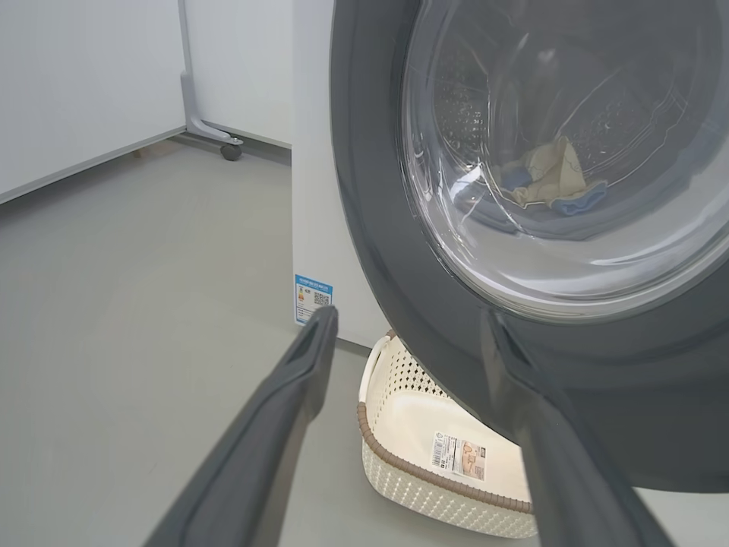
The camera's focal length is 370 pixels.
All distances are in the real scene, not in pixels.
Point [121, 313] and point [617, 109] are 0.814 m apart.
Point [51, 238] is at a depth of 0.848 m.
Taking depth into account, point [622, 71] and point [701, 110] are 0.084 m apart.
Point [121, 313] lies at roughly 0.698 m from the camera.
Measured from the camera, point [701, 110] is 0.309 m away.
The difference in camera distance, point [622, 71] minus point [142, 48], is -0.656 m.
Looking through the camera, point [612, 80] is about 0.345 m away.
